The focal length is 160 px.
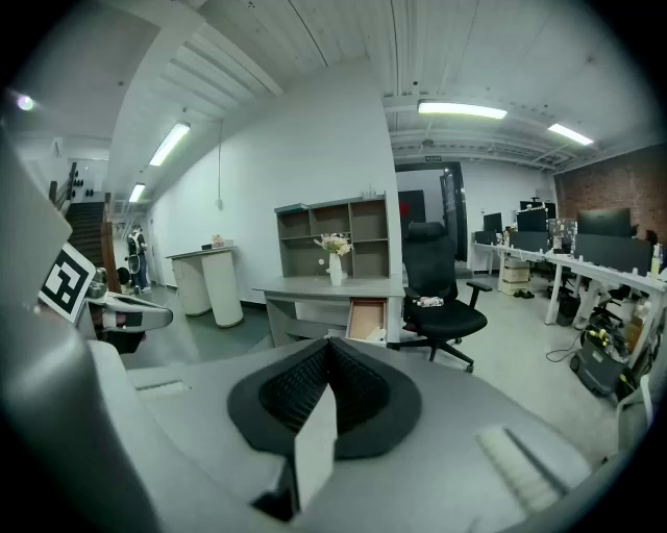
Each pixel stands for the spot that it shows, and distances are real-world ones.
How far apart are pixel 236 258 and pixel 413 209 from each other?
3822 millimetres

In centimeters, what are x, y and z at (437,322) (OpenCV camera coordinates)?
(68.7, 39.3, 87.8)

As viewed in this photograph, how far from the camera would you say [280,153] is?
1.290 meters

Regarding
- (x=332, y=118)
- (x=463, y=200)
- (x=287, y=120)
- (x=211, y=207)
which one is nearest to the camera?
(x=332, y=118)

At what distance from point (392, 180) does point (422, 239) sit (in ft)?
2.030

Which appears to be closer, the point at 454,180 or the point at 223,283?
the point at 223,283

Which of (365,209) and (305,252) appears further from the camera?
(305,252)

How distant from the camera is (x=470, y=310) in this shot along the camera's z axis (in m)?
0.916

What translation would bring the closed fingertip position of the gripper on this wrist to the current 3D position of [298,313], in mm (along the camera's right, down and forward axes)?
(-307, 449, 1357)

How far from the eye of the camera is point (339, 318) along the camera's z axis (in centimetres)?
132.7

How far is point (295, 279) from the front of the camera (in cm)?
127.5

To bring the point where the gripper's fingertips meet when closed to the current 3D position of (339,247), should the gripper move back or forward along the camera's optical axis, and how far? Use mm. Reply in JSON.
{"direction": "forward", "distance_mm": 839}

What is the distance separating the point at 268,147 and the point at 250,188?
46.4 cm

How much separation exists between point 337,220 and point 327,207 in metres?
0.125

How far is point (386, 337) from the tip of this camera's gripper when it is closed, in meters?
0.737

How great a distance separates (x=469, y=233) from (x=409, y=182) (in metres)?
1.861

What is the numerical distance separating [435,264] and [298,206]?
1.237 metres

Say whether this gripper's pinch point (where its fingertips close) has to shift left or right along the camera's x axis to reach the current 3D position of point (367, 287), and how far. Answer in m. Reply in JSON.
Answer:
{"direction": "right", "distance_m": 0.221}

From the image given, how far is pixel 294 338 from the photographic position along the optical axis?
54.95 inches

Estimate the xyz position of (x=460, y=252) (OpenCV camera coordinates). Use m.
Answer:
(3.041, -0.219, 3.131)

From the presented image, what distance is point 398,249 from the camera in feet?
3.665

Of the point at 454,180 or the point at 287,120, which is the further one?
the point at 454,180

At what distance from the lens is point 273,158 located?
132.4 centimetres

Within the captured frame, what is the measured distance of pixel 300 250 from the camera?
4.541ft

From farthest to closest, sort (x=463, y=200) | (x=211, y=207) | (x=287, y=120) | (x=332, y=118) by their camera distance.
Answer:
1. (x=463, y=200)
2. (x=211, y=207)
3. (x=287, y=120)
4. (x=332, y=118)

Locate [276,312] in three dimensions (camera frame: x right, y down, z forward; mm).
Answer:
(-435, 410, 1196)

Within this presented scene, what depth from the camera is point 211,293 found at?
1.249 metres
